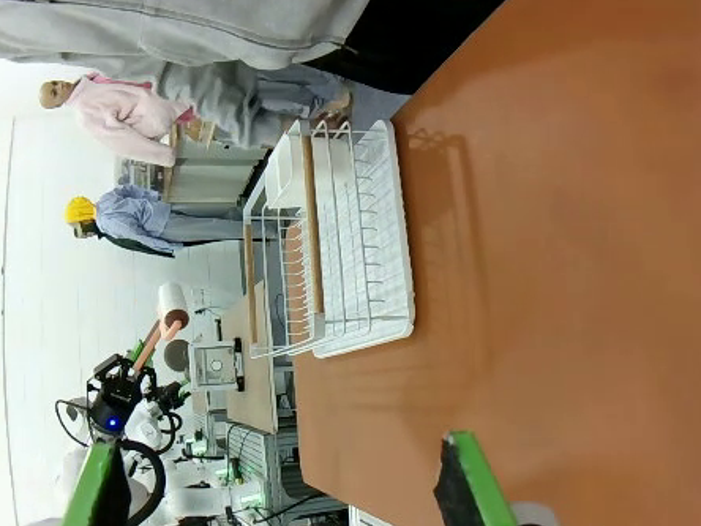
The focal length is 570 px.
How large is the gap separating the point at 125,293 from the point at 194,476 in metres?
1.589

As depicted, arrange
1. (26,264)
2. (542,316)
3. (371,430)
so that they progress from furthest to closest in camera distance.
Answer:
(26,264)
(371,430)
(542,316)

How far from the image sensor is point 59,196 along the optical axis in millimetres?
3709

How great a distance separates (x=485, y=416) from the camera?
2.002ft

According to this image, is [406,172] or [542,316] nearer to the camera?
[542,316]

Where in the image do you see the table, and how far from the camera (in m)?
(605, 237), 0.450 m

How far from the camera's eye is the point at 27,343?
11.051 feet

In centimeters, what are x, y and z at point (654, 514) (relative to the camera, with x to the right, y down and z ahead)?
(24.5, 18.9, 37.6)

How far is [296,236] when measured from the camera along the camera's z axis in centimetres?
129.7

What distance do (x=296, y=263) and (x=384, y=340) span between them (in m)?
0.515

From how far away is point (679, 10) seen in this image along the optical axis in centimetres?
35.4

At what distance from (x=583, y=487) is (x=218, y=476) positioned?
8.240 ft

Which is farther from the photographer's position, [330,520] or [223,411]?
[223,411]

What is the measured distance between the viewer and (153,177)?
3.807 m

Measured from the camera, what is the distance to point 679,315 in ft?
1.233

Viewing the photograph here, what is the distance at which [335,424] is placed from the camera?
1060 millimetres

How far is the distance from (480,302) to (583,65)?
281 mm

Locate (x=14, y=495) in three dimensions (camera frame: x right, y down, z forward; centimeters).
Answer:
(-218.3, 150.5, 306.6)
